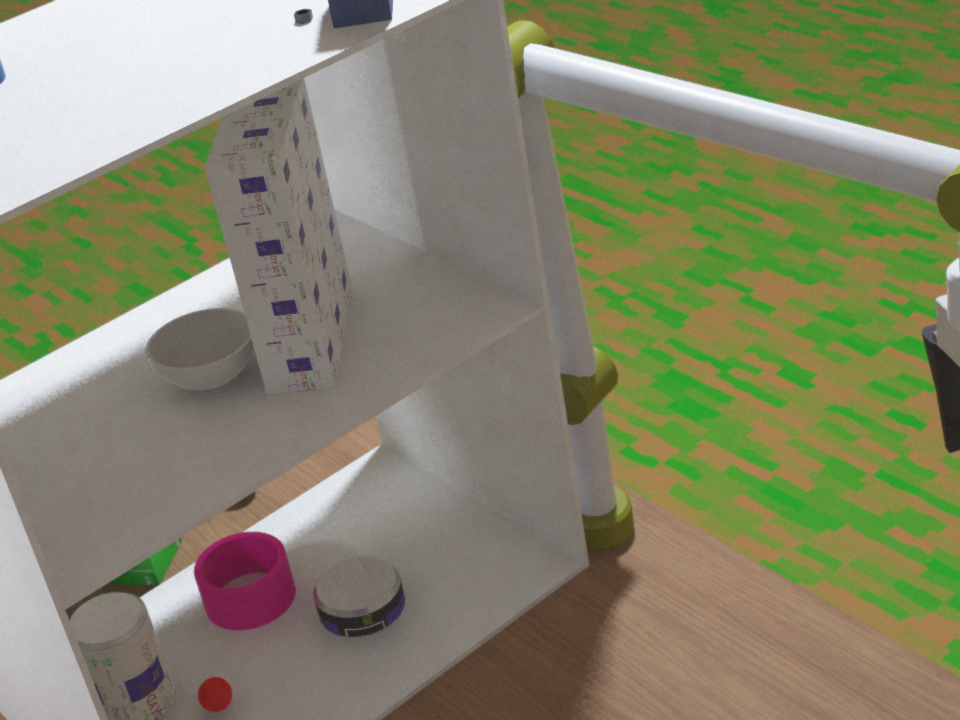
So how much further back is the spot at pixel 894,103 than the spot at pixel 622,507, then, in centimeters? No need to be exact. Measured from the camera, the spot at pixel 894,103 sits behind the spot at pixel 622,507 by 254 centimeters.
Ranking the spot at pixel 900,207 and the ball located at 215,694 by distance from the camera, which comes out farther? Of the spot at pixel 900,207 and the ball located at 215,694, the one sitting further away is the spot at pixel 900,207.
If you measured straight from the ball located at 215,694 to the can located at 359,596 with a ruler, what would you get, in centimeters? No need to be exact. The Euclidean distance from the ball located at 215,694 to the can located at 359,596 measures 16 centimeters.
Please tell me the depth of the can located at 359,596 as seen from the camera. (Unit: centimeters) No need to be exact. Measured from the camera, the can located at 359,596 is 158 centimeters away.
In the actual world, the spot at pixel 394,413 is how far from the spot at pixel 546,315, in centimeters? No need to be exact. In the real scene, the spot at pixel 394,413 and the spot at pixel 546,315 are separated by 36 centimeters, point to point.
